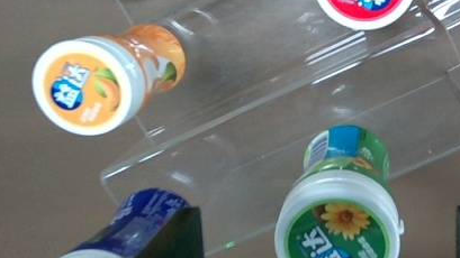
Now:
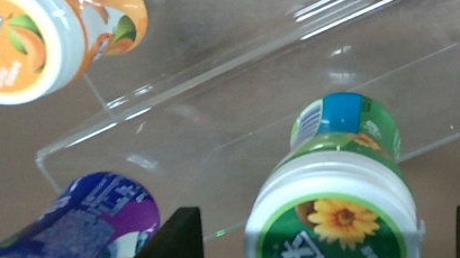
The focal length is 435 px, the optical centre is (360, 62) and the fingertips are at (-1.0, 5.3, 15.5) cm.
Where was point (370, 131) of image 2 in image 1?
[365, 155]
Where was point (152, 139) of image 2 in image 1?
[192, 161]
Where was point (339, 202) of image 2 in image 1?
[342, 205]
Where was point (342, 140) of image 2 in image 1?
[344, 162]
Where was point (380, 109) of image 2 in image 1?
[373, 138]
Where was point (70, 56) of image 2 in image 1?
[136, 97]
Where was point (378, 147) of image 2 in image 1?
[370, 167]
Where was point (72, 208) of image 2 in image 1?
[135, 215]
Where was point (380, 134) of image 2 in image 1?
[373, 157]
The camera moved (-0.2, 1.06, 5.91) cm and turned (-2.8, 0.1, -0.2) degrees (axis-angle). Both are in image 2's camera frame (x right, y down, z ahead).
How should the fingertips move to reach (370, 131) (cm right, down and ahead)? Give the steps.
Same point in image 1: (365, 155)
Lens distortion: small
With the camera's turn undone = (365, 155) rotated by (2.8, -0.1, 0.2) degrees = (364, 133)
Parallax in x = 364 - 370 = -6 px, too small to triangulate
Depth ≈ 17.0 cm
Right of the camera = (x - centre x) * depth / focal length = (370 - 360) * 17.0 / 435 = 0.4 cm
Down from the camera = (y - centre y) * depth / focal length = (131 - 62) * 17.0 / 435 = 2.7 cm
Offset = (right, down, depth) - fingertips = (0.4, 2.7, 17.0) - (-1.0, 5.3, 15.5) = (1.4, -2.6, 1.5) cm
Is that point where the fingertips would close? no
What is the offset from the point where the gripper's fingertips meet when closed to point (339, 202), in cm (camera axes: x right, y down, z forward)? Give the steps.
Same point in image 1: (342, 205)
Lens distortion: small
With the camera's turn undone = (342, 205) rotated by (2.8, -0.1, 0.2) degrees = (341, 182)
Parallax in y = 182 - 202 = -20 px
Pixels from centre = 182 - 62 = 120 px
Depth = (focal length * move down - pixels from centre * move ahead) / parallax = (435 * 1.06 - 120 * 5.91) / (-20) = (461.1 - 709.2) / (-20) = -248.1 / (-20) = 12.4 cm
Right of the camera = (x - centre x) * depth / focal length = (339 - 360) * 12.4 / 435 = -0.6 cm
Down from the camera = (y - centre y) * depth / focal length = (202 - 62) * 12.4 / 435 = 4.0 cm
Offset = (right, down, depth) - fingertips = (-0.6, 4.0, 12.4) - (-1.0, 5.3, 15.5) = (0.4, -1.3, -3.1) cm
Is that point where the fingertips would close? maybe
